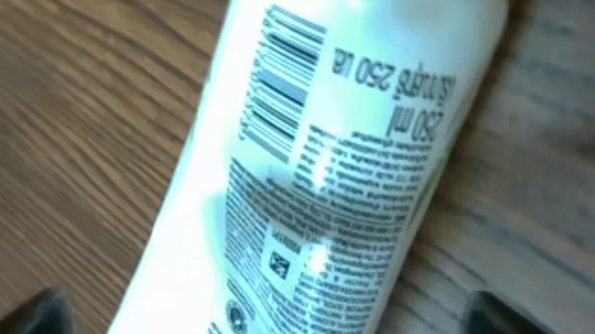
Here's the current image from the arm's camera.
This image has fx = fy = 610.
Between the spot at pixel (21, 181) and the spot at pixel (410, 280), the one closer to the camera is the spot at pixel (410, 280).
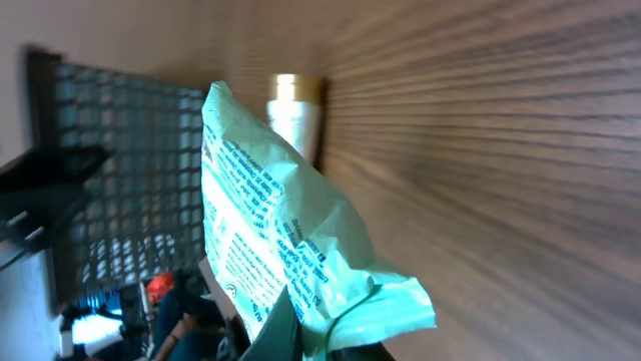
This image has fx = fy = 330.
Between the spot at pixel (298, 240) and the spot at pixel (522, 312), the one closer to the camera is the spot at pixel (298, 240).
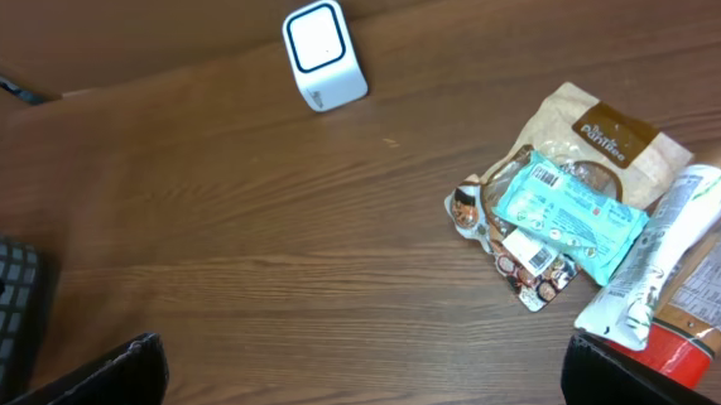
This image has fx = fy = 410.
Between the spot at pixel (121, 247) and the spot at pixel (320, 66), the one closer to the camera is the spot at pixel (320, 66).
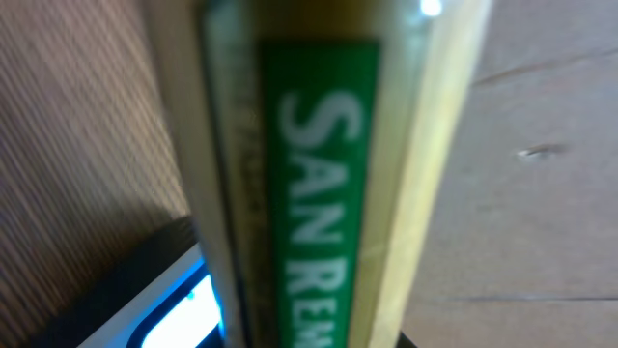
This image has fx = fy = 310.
Between the spot at pixel (42, 195) and the spot at pixel (487, 234), the one closer to the camera is the spot at pixel (42, 195).
